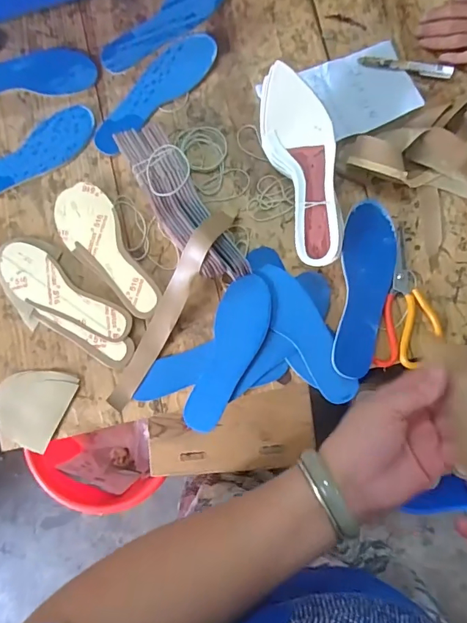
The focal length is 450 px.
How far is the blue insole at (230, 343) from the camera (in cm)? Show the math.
Edge pixels: (258, 275), (204, 433)
Physical size parallel to the image plane ≈ 23.2 cm
Apparent size = √((258 - 204)² + (433 - 275)²) = 167 px
Depth = focal length × physical size / apparent size = 450 × 23.2 / 167 = 62.5 cm
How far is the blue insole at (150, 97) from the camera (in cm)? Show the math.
Edge pixels: (94, 141), (214, 39)
Physical size parallel to the image plane ≈ 24.3 cm
Apparent size = √((214 - 94)² + (141 - 39)²) = 157 px
Depth = focal length × physical size / apparent size = 450 × 24.3 / 157 = 69.6 cm
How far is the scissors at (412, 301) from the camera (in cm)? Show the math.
Edge pixels: (400, 227), (375, 368)
Physical size parallel to the image plane ≈ 19.3 cm
Apparent size = √((400 - 375)² + (368 - 227)²) = 143 px
Depth = focal length × physical size / apparent size = 450 × 19.3 / 143 = 60.7 cm
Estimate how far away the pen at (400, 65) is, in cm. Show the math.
Edge pixels: (359, 62), (453, 73)
Physical size parallel to the image plane ≈ 13.8 cm
Apparent size = √((453 - 359)² + (73 - 62)²) = 95 px
Depth = focal length × physical size / apparent size = 450 × 13.8 / 95 = 65.4 cm
